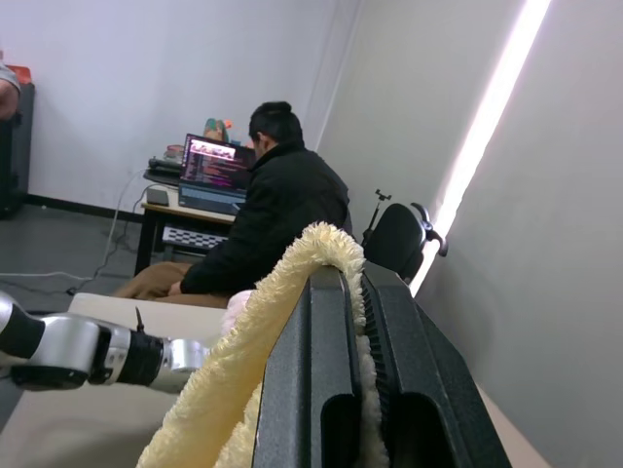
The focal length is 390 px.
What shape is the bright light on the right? It is a long, straight, narrow strip.
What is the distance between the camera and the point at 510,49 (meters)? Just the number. 1.109
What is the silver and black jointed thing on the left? It is part of a robot arm.
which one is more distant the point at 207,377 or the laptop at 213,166 laptop at 213,166
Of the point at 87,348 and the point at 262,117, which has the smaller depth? point at 87,348
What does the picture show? A black gripper holds a fluffy pale yellow cloth above a white table, while a person in dark clothing sits near a laptop in the background.
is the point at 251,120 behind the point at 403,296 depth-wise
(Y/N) Y
